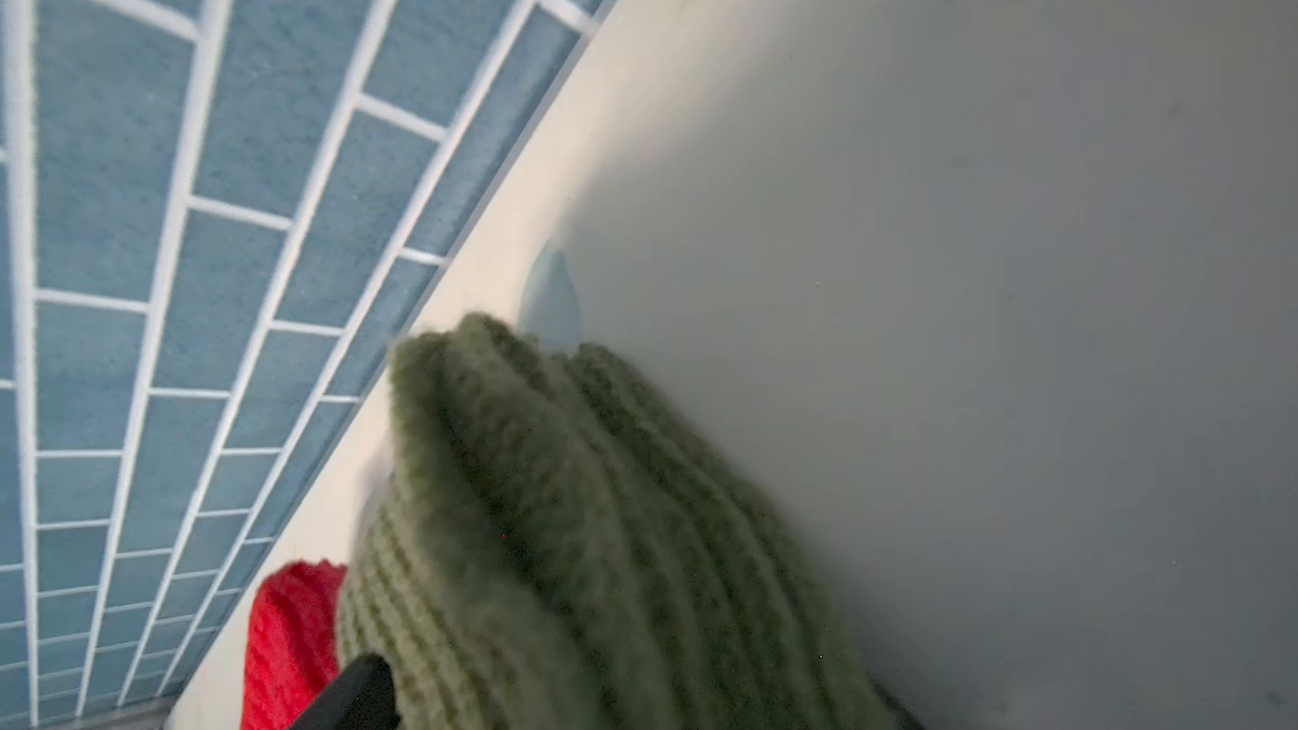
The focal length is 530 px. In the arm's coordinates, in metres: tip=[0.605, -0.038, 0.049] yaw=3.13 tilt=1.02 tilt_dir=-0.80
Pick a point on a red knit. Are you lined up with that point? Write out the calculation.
Red knit: pixel (290, 641)
Where the gripper would land, going straight down: (581, 667)
Gap right in the picture ≈ -0.133 m
Gap up in the picture ≈ -0.022 m, ignoring height (the point only appears above the landing spot because of the viewpoint)
Picture right, in the arm's axes = (cos(yaw), sin(yaw)) = (cos(3.13), sin(3.13)) = (-1.000, 0.012)
Picture up, in the arm's axes = (-sin(yaw), cos(yaw)) = (-0.012, -1.000)
Move = gap right × picture right + gap up × picture up = -0.133 × (-1.000, 0.012) + (-0.022) × (-0.012, -1.000) = (0.133, 0.020) m
Goal = tip + move = (0.605, -0.038) + (0.133, 0.020) = (0.738, -0.018) m
Distance to move = √(0.133² + 0.020²) = 0.134 m
Lined up (within 0.02 m)? 0.134 ≥ 0.02, so no
